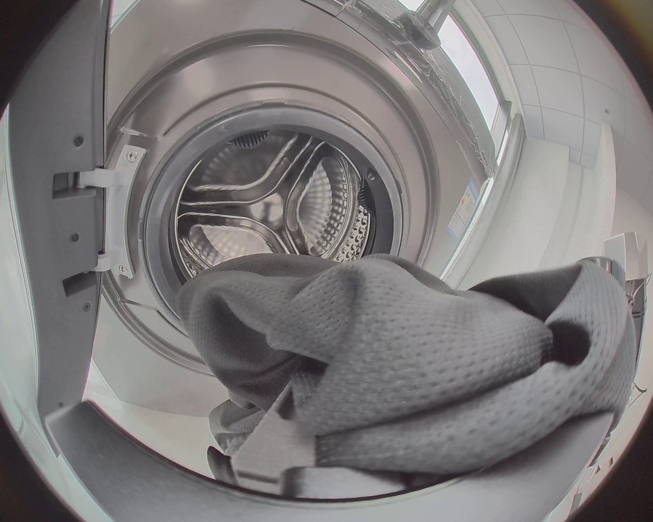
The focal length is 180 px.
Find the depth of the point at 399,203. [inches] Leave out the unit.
8.3
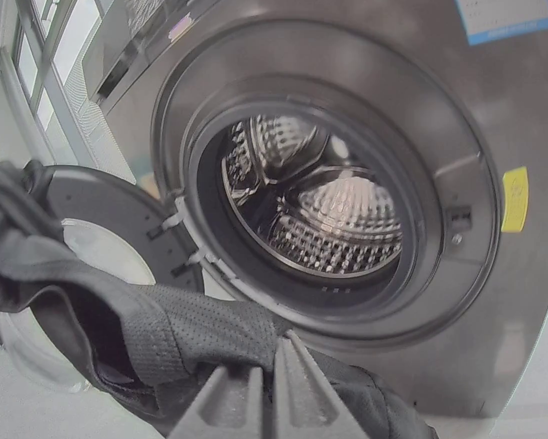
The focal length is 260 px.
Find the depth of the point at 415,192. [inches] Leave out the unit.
8.3
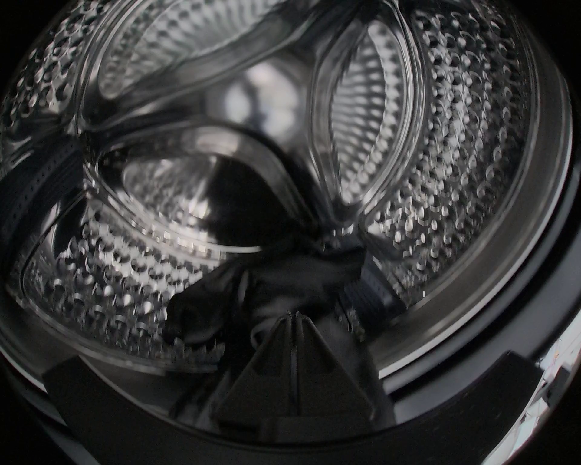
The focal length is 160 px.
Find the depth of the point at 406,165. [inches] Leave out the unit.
8.7
